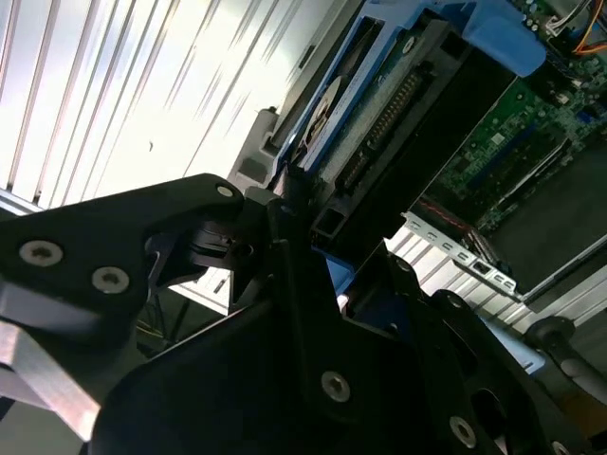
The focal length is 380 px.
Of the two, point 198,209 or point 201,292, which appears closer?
point 198,209

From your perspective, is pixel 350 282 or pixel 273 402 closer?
pixel 273 402

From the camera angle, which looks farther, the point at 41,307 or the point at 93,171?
the point at 93,171

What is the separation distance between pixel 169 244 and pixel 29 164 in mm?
597

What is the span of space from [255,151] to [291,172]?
38.1 cm

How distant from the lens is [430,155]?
0.360ft

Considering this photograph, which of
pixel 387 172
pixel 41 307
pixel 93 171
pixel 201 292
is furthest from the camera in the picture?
pixel 201 292

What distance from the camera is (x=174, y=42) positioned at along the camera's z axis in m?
0.457

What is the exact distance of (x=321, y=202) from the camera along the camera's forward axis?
0.125 metres

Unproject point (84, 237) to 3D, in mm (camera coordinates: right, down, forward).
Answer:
(-44, 3, 75)

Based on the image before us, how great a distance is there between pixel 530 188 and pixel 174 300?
1.549 metres

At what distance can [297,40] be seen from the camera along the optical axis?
0.450m

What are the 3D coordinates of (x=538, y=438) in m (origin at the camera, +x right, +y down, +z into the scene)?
(0.053, 0.048, 0.083)

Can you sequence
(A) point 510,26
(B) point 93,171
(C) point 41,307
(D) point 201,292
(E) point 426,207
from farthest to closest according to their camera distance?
(D) point 201,292 > (B) point 93,171 > (E) point 426,207 > (A) point 510,26 > (C) point 41,307

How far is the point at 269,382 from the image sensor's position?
7.0 cm

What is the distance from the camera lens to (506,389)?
0.098 metres

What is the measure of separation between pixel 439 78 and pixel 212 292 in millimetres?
622

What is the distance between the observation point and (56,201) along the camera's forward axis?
1.924 ft

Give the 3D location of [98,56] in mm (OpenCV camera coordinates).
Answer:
(-258, -213, 470)

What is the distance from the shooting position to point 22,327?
64 millimetres

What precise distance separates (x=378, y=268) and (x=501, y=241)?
47.3 cm

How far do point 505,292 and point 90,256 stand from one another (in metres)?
0.465

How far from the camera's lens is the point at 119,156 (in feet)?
1.774
